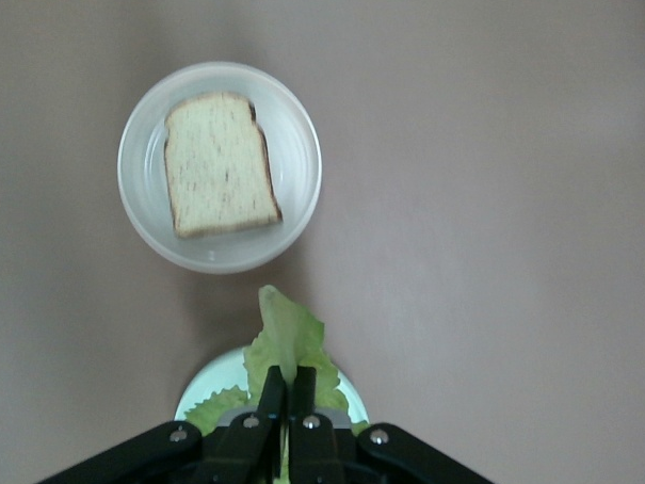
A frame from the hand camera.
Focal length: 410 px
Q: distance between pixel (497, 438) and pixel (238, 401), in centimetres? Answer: Somewhere around 35.4 centimetres.
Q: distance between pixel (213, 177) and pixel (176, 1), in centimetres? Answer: Somewhere around 18.7 centimetres.
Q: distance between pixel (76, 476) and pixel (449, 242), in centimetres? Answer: Somewhere around 38.1 centimetres.
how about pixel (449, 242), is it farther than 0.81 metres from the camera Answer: no
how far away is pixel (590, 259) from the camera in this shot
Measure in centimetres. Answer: Pixel (590, 259) sits about 42.1 centimetres away.
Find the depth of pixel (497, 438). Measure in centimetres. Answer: It's roughly 42.8 centimetres from the lens.
